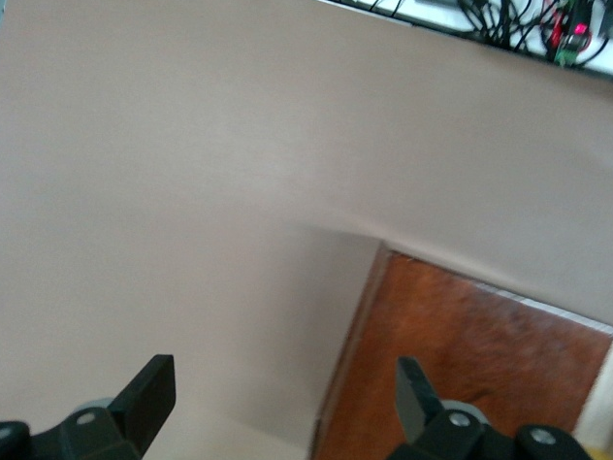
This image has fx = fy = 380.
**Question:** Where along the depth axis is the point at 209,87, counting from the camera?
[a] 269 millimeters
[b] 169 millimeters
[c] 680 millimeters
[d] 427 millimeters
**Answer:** [c]

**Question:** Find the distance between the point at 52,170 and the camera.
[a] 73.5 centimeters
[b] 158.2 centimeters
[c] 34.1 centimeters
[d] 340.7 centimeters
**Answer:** [a]

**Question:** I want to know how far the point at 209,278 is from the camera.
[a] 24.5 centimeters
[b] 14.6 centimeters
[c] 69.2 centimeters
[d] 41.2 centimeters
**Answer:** [c]

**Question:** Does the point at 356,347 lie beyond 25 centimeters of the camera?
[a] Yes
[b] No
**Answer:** [a]

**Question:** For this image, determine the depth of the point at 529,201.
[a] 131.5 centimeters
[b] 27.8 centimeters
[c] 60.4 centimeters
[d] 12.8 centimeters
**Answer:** [c]

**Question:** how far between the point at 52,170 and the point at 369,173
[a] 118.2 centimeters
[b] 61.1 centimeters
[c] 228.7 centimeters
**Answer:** [b]

